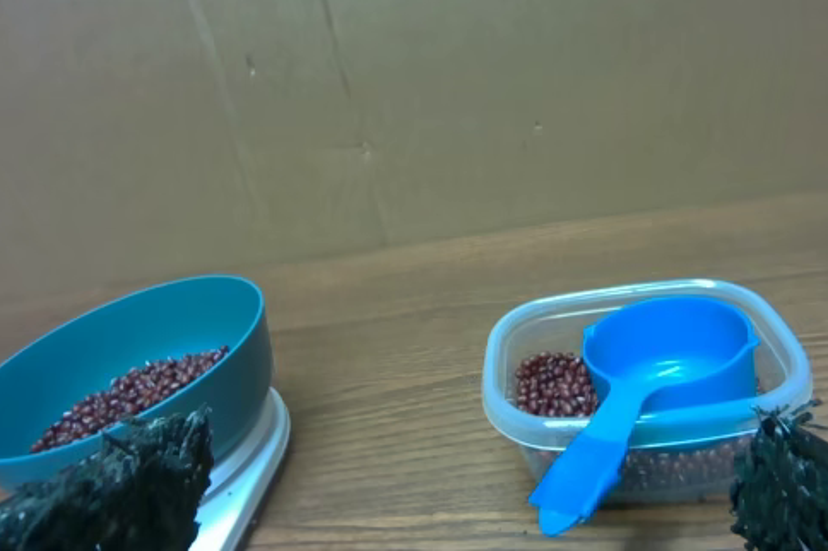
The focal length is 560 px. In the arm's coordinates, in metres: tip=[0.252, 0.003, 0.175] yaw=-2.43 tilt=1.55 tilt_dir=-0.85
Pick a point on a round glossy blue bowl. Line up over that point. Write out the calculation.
Round glossy blue bowl: pixel (197, 314)
Where the gripper would land: below the picture
Offset right in the picture ≈ -0.232 m
Offset up in the picture ≈ 0.266 m
Picture right, in the arm's axes = (cos(yaw), sin(yaw)) = (cos(-2.43), sin(-2.43)) = (-0.757, -0.653)
Picture up, in the arm's axes = (-sin(yaw), cos(yaw)) = (0.653, -0.757)
Move = offset right * picture right + offset up * picture up = -0.232 * (-0.757, -0.653) + 0.266 * (0.653, -0.757) = (0.349, -0.050) m
New position = tip + move = (0.252, 0.003) + (0.349, -0.050) = (0.601, -0.047) m
Length of the move = sqrt(0.349^2 + (-0.050)^2) = 0.353 m
Already lined up (within 0.02 m)? 0.353 >= 0.02, so no
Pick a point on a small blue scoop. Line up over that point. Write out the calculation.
Small blue scoop: pixel (668, 351)
Where the gripper would land: below the picture
Offset right in the picture ≈ 0.086 m
Offset up in the picture ≈ 0.203 m
Picture right, in the arm's axes = (cos(yaw), sin(yaw)) = (cos(-2.43), sin(-2.43)) = (-0.757, -0.653)
Picture up, in the arm's axes = (-sin(yaw), cos(yaw)) = (0.653, -0.757)
Move = offset right * picture right + offset up * picture up = 0.086 * (-0.757, -0.653) + 0.203 * (0.653, -0.757) = (0.067, -0.210) m
New position = tip + move = (0.252, 0.003) + (0.067, -0.210) = (0.319, -0.207) m
Length of the move = sqrt(0.067^2 + (-0.210)^2) = 0.220 m
Already lined up (within 0.02 m)? 0.220 >= 0.02, so no
